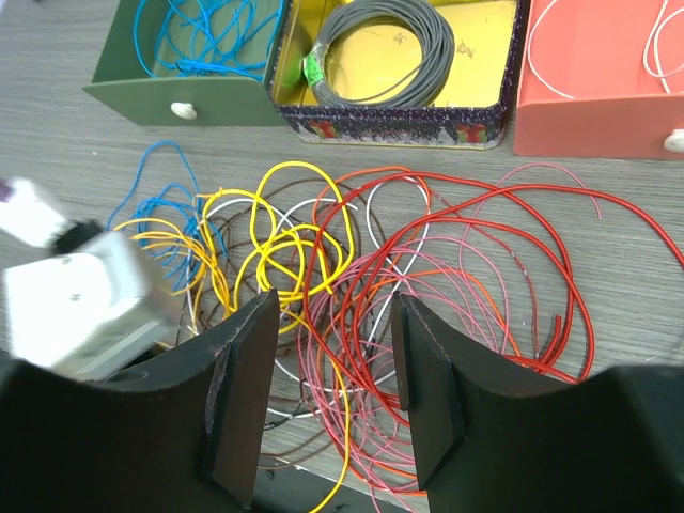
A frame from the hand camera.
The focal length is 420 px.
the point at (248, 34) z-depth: 40.2 cm
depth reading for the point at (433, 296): 28.5 cm
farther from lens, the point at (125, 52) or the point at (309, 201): the point at (125, 52)
